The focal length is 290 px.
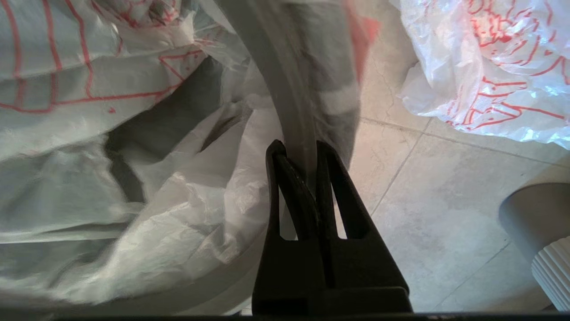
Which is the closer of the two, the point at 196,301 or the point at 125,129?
the point at 196,301

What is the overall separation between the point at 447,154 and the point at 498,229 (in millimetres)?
237

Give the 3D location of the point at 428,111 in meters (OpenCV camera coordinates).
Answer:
(0.141, -0.049, 0.285)

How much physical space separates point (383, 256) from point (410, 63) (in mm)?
337

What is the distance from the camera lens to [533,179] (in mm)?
467

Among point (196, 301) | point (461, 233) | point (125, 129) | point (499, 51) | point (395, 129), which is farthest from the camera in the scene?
point (461, 233)

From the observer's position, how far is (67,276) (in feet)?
0.565

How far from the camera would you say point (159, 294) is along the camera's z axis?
0.171m

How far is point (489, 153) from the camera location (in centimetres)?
43.8

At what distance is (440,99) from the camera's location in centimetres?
27.6

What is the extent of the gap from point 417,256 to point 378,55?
44.5cm

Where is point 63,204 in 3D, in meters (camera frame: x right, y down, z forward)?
(-0.144, 0.028, 0.178)

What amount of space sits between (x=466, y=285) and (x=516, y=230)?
259 millimetres

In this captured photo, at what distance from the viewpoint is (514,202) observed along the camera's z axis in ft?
1.572

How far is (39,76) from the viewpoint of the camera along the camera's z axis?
16.0cm

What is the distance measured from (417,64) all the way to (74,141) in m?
0.341

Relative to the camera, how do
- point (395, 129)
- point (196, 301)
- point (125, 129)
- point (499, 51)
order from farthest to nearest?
point (395, 129), point (499, 51), point (125, 129), point (196, 301)

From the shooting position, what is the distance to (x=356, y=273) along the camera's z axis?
0.075 metres

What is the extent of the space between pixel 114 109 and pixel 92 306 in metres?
0.124

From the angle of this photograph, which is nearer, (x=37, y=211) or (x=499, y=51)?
(x=37, y=211)

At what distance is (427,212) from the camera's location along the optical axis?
1.708 feet

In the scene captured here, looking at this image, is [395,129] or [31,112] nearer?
[31,112]

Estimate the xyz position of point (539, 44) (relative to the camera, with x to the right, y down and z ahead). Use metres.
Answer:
(0.205, -0.095, 0.230)
